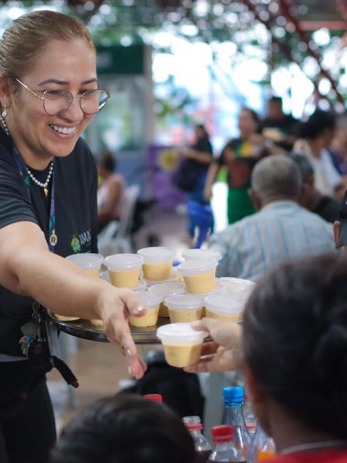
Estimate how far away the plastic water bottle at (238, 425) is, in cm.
207.2
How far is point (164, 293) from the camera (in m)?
2.188
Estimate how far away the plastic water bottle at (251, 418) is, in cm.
221.1
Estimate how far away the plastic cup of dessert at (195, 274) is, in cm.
216.0
